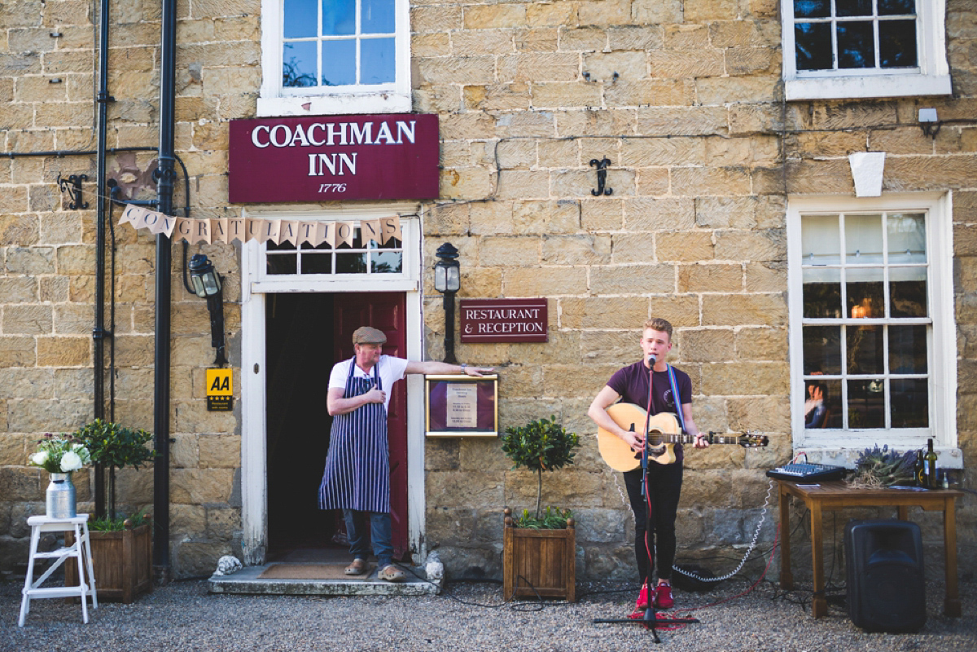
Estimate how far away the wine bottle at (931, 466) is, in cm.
489.5
